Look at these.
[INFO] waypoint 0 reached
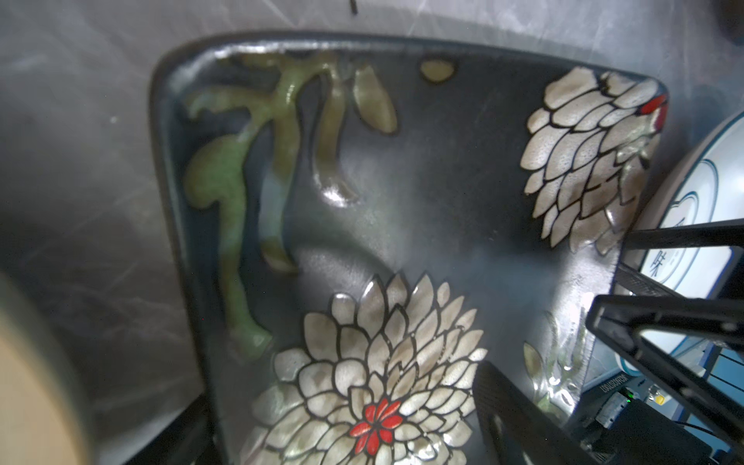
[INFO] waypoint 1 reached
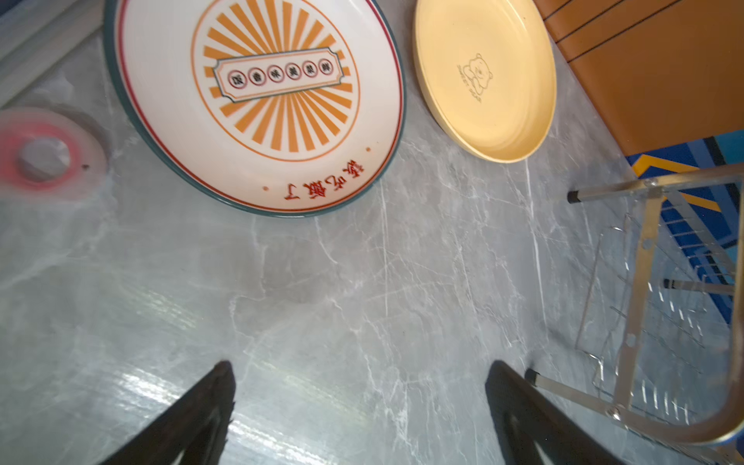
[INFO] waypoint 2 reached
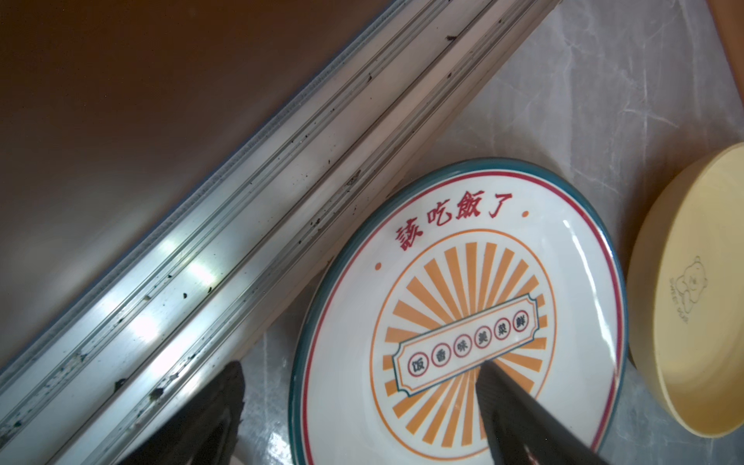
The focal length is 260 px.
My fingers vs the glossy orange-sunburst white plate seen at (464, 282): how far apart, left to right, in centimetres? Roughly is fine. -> 6 cm right.
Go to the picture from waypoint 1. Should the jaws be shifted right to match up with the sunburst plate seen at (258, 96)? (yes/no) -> no
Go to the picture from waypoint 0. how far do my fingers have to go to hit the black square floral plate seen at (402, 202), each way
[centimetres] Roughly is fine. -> 2 cm right, 5 cm up and 3 cm forward in the hand's frame.
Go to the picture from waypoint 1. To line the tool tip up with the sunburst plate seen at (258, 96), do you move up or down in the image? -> Up, in the camera frame.
